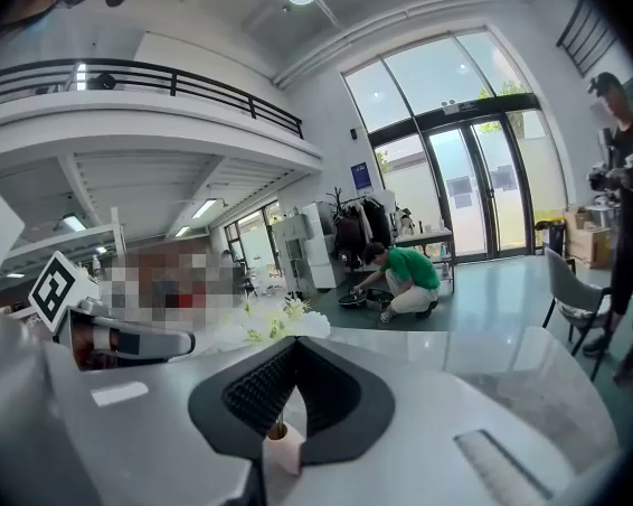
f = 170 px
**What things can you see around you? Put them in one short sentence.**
I can see a table, a chair, white flowers, a small pink pot, hanging clothes, glass doors, cardboard boxes and a balcony railing.

**If I drew a straight line from the point at (280,318) to the spot at (399,300), how long would it be in metres? Number only.**
1.75

**What's the z-distance of the spot at (451,292) from the camera in metres? Number only.**
1.90

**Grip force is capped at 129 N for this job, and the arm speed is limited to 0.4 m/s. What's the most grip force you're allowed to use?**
129 N

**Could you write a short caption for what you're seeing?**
A person in a green top crouches on the floor of a bright, high-ceilinged room, seen past a gripper.

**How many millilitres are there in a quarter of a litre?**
250 millilitres

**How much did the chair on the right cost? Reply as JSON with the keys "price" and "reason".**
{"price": null, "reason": "The photo doesn't show what the chair cost."}

**Quick one: depth of the point at (280,318) in metres? Number only.**
0.17

